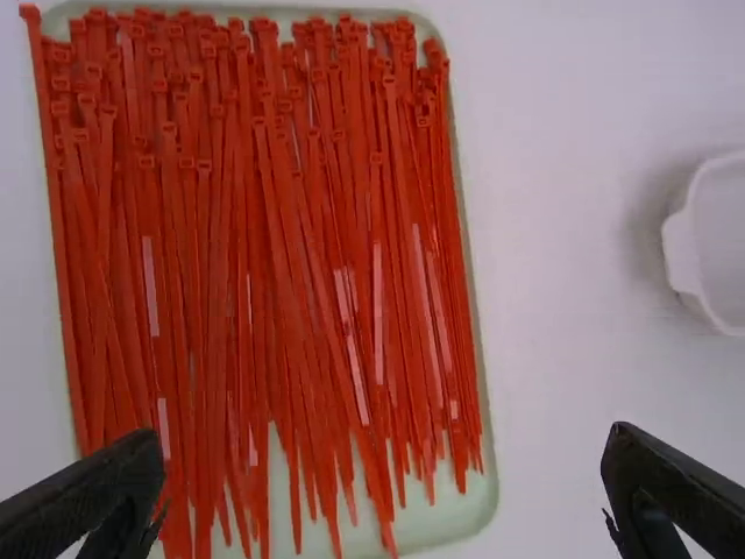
Relative to the claw's center line in the wrist camera, how far up or down is the pale tray at (477, 507)? In inches, please.
Down: 8.5 inches
Still short of the pale tray at (477, 507) after the jaws advance 3 inches straight ahead?
Yes
Left/right offset of the pale tray at (477, 507) with respect to the end effector? In inches, please.
Right: 2.7 inches
